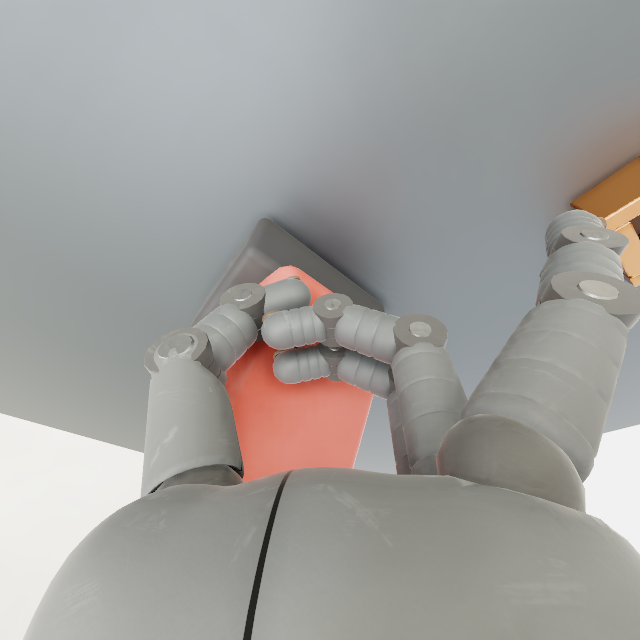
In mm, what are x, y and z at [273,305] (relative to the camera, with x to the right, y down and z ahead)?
(-20, -6, 114)

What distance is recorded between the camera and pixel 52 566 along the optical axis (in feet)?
3.800

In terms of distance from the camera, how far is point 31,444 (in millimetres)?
1309

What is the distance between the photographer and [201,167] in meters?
0.173

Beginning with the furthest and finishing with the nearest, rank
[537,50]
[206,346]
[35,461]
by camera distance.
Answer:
[35,461] > [537,50] > [206,346]

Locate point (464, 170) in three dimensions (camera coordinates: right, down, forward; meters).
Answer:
(0.089, -0.092, 0.166)

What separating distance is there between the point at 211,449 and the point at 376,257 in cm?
18.0

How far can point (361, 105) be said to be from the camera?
0.483 ft

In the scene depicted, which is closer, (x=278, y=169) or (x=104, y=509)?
(x=278, y=169)

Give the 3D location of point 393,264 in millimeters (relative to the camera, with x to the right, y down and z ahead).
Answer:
(58, -44, 214)

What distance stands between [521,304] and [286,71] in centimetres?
24.3

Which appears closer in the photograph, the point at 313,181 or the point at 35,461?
the point at 313,181

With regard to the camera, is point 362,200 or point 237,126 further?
point 362,200

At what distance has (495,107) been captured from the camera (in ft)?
0.475

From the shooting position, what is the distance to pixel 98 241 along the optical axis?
0.215 m

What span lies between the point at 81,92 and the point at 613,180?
1.016ft

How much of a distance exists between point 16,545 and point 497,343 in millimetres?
1918

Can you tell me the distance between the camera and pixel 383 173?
6.68 inches

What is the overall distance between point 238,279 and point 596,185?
23.0 centimetres

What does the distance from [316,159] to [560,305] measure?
0.153 metres

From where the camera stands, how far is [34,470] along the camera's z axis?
1.271 metres

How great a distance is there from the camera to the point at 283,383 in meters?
0.132

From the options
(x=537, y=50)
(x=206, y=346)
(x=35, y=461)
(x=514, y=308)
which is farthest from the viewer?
(x=35, y=461)
